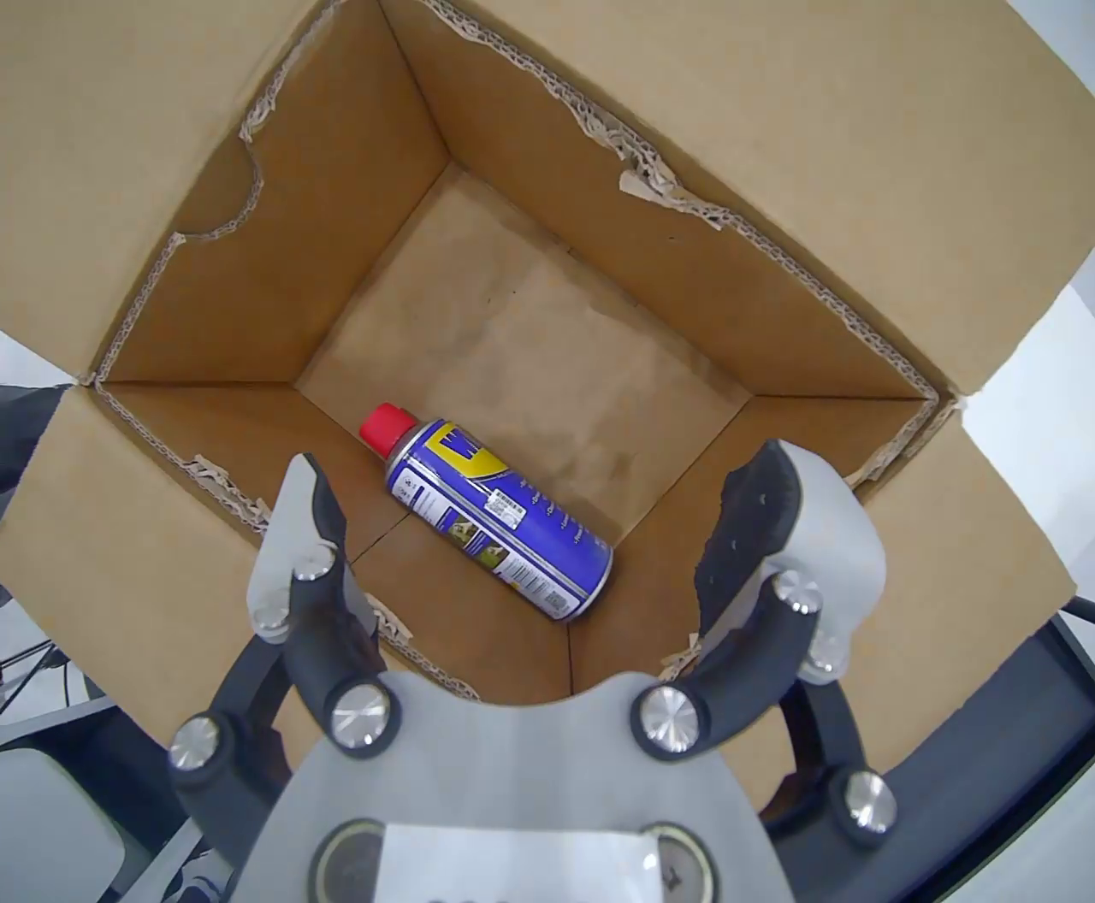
Depth of the box from the viewer, in centimetres? A rough figure will do. Leave out the unit. -> 15
Any idea how wide the can is, in centimetres? A rough figure will do. Leave out the unit. -> 6
How long is the can from one end to the other, in centimetres? A rough figure will do. Leave out the unit. -> 20
Using depth, how far is the can located at (498, 512) from the box located at (729, 215), in centimetres? A rough figure will do. Leave out the unit. -> 20
